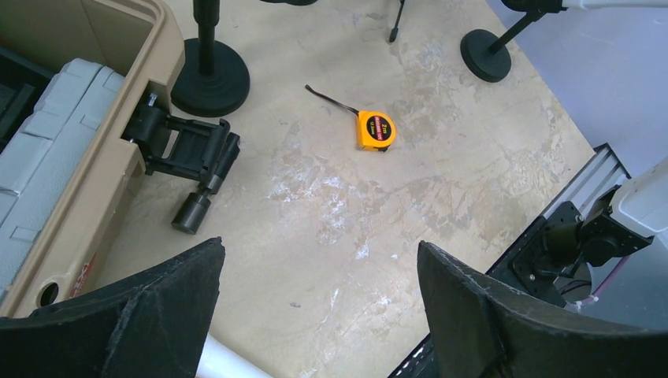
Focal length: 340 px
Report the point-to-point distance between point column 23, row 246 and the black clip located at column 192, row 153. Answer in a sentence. The distance separating point column 23, row 246 and the black clip located at column 192, row 153 is roughly 11.9 cm.
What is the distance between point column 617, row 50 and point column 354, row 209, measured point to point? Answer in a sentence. The direct distance between point column 617, row 50 and point column 354, row 209 works out to 56.7 cm.
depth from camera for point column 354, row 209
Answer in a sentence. The camera sees point column 354, row 209 at a depth of 46.2 cm.
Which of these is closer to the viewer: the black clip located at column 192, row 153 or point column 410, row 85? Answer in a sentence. Weighing the black clip located at column 192, row 153 against point column 410, row 85 for camera distance, the nearer is the black clip located at column 192, row 153.
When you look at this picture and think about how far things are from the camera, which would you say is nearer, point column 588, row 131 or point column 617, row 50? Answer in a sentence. Measured from the camera, the closer of point column 588, row 131 and point column 617, row 50 is point column 617, row 50.
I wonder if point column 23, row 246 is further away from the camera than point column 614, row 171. no
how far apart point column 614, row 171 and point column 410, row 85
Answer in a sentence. The straight-line distance between point column 614, row 171 and point column 410, row 85 is 47.7 cm.
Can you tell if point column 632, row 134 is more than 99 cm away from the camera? no
